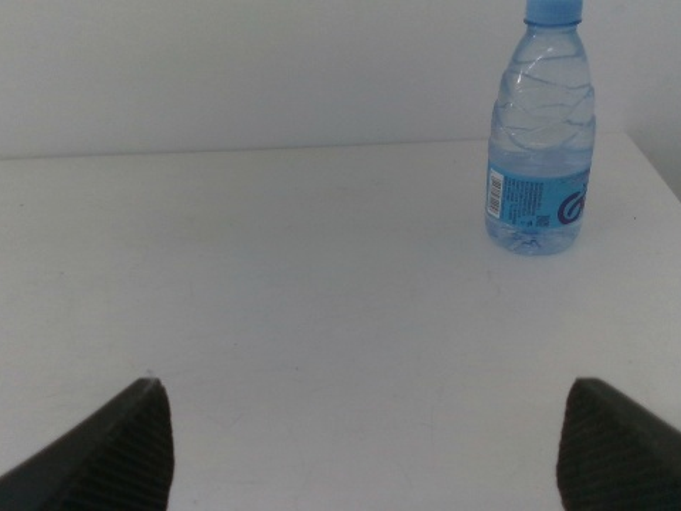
### Range to the point at (x=583, y=432)?
About 4.3 inches.

### Pick the farther one: the point at (x=413, y=166) or the point at (x=595, y=383).
The point at (x=413, y=166).

### At what distance from the camera does the point at (x=317, y=280) appear?
About 17.0 inches.

### How far off is the point at (x=351, y=223) from whoever took this picture?
About 19.6 inches.

### Camera-to-point at (x=309, y=46) range?
About 23.0 inches.

